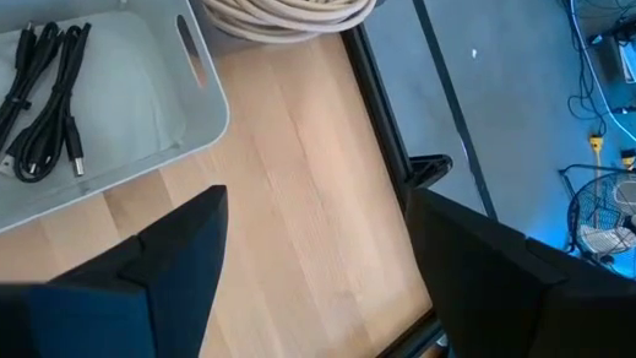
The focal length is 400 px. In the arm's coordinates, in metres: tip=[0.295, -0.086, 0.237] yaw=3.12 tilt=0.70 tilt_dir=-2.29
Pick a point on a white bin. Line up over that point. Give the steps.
White bin: pixel (151, 107)
Where the gripper would land: (148, 201)
Error right in the picture ≈ -0.003 m
Error up in the picture ≈ 0.078 m
Picture right, in the arm's axes = (cos(yaw), sin(yaw)) = (cos(3.12), sin(3.12)) = (-1.000, 0.022)
Picture up, in the arm's axes = (-sin(yaw), cos(yaw)) = (-0.022, -1.000)
Move = error right · picture right + error up · picture up = -0.003 · (-1.000, 0.022) + 0.078 · (-0.022, -1.000) = (0.001, -0.078) m
Goal = tip + move = (0.295, -0.086) + (0.001, -0.078) = (0.296, -0.164) m
Distance to move = √(0.001² + (-0.078)²) = 0.078 m
Lined up before moving (within 0.02 m)? 0.078 ≥ 0.02, so no
